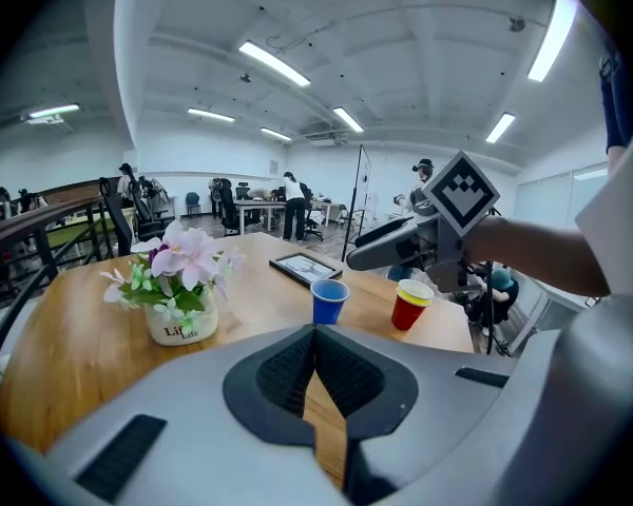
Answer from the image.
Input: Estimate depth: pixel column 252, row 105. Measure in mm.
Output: 3364 mm
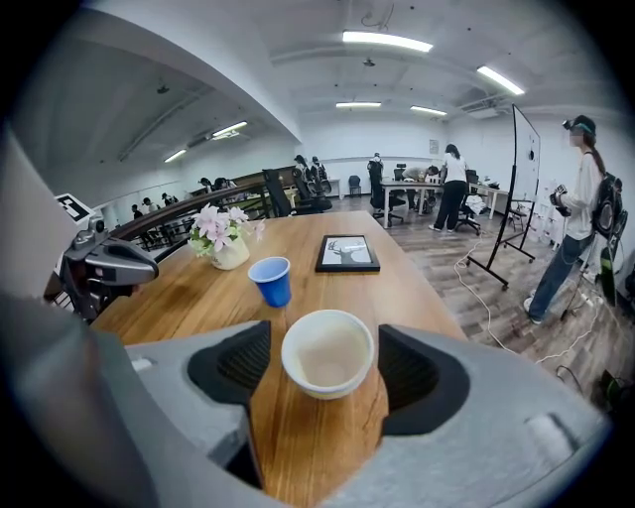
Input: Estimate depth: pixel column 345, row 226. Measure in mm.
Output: 630 mm
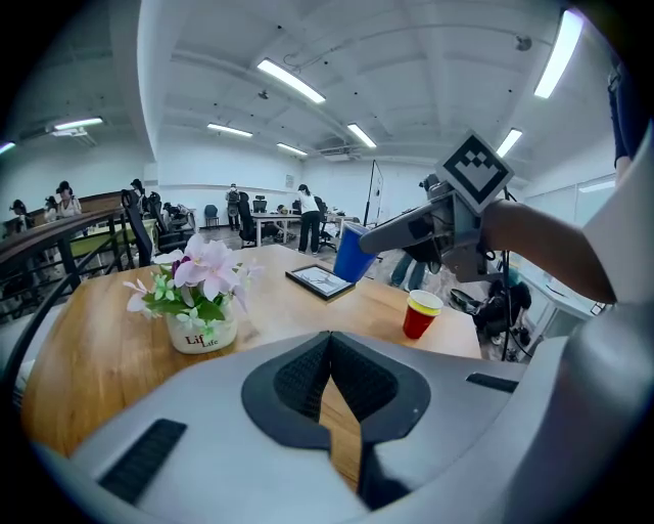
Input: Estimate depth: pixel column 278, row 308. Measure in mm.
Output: 363 mm
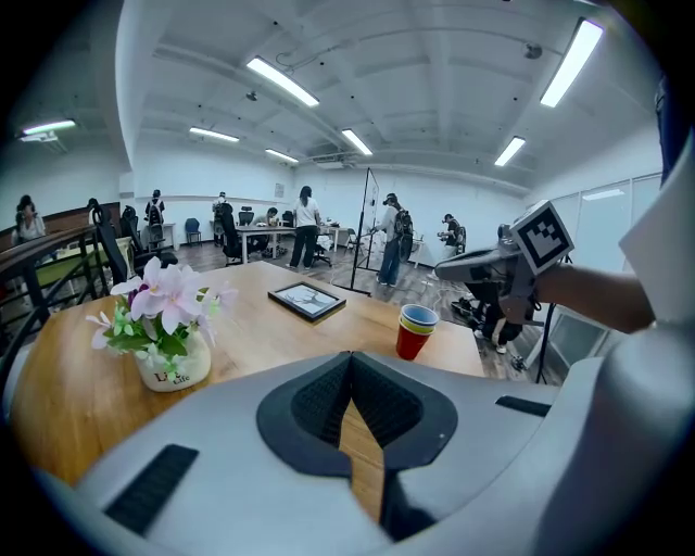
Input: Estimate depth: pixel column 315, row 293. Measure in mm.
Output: 543 mm
